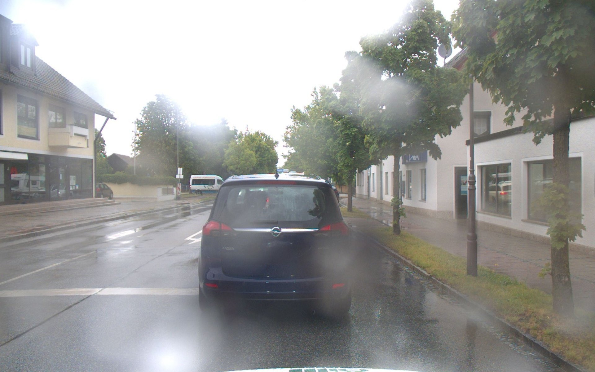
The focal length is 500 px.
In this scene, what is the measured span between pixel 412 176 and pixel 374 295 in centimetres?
2406

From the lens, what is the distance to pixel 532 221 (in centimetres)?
1349

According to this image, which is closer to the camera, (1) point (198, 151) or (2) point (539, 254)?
(2) point (539, 254)

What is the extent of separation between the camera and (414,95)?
1507 cm

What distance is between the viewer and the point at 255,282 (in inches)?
205

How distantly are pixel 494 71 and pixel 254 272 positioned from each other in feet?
10.8

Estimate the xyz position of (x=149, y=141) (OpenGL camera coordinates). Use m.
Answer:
(-16.58, 4.28, -54.14)

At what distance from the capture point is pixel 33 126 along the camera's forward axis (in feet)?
92.8

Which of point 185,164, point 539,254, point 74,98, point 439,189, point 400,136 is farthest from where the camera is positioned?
point 185,164

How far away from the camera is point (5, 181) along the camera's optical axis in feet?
82.5

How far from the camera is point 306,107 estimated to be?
174 ft

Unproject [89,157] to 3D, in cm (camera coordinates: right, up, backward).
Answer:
(-1494, 173, -3505)

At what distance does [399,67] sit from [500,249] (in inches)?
192

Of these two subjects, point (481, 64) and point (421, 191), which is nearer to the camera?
point (481, 64)

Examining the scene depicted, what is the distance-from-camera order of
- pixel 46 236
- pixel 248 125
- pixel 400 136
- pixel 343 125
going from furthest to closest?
pixel 248 125 → pixel 343 125 → pixel 46 236 → pixel 400 136

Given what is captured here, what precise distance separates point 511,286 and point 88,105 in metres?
31.8

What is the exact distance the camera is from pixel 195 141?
5605 cm

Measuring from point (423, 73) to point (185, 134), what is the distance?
146 ft

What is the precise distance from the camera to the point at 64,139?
2947cm

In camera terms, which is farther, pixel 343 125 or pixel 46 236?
pixel 343 125

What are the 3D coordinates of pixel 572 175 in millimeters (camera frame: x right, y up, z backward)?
(2833, 73, -5239)

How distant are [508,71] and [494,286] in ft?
9.92

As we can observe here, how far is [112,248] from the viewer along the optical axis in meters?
12.0
